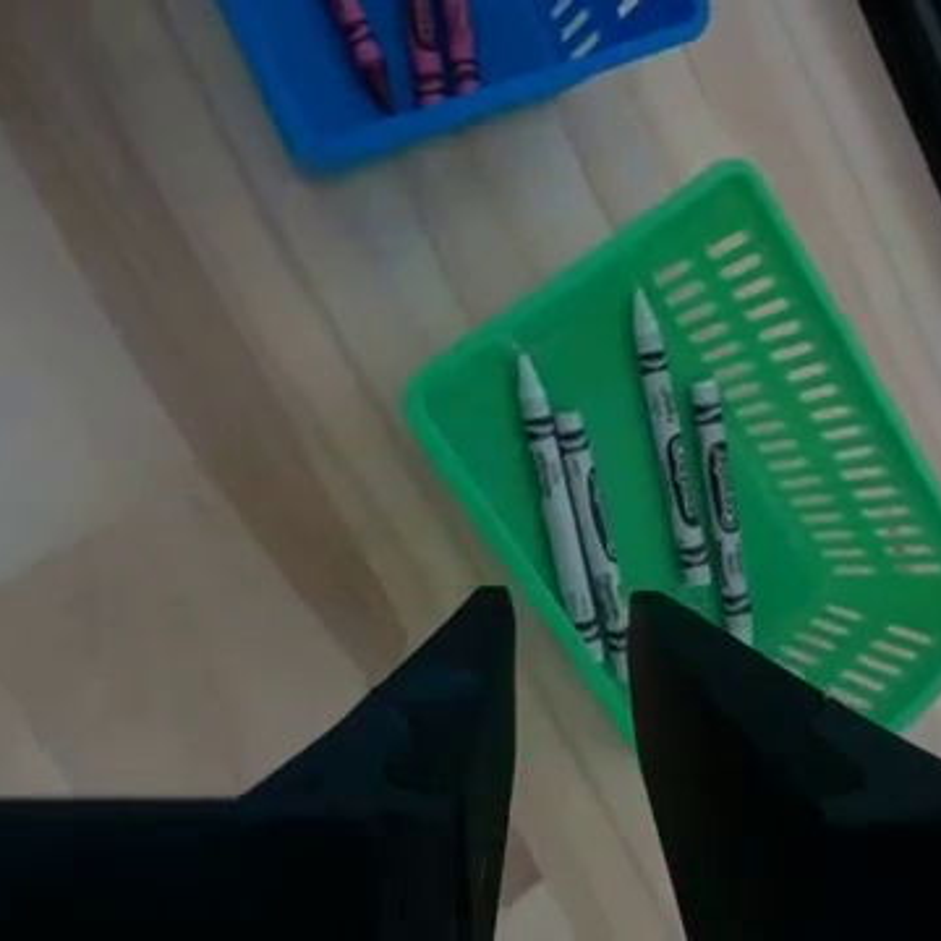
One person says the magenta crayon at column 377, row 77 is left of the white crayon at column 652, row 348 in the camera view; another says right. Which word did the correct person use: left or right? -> Left.
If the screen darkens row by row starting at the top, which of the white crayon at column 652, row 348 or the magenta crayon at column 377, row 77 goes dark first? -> The magenta crayon.
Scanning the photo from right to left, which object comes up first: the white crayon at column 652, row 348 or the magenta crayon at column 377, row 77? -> The white crayon.
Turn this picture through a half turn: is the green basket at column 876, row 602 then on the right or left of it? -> Left.
